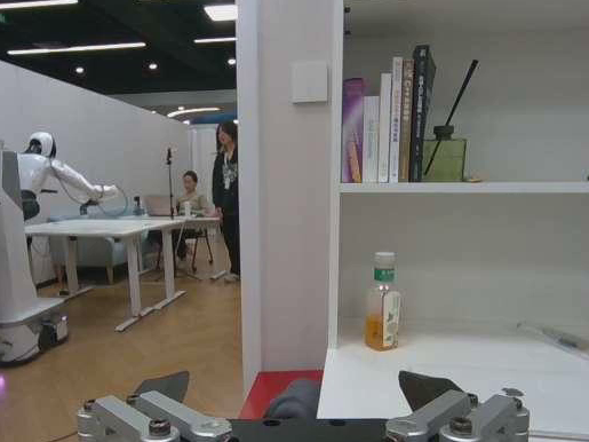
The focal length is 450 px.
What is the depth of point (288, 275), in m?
1.19
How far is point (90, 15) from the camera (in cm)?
574.9
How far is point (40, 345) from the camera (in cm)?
286.6
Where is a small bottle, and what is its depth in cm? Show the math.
Pixel: (382, 298)
Edge pixels: (380, 350), (387, 253)
Size in pixels = sqrt((387 - 380)**2 + (350 - 253)**2) = 97 px
Real size ~ 20.1 cm
Depth = focal length * real size / size in pixels = 450 * 20.1 / 97 = 93.2 cm
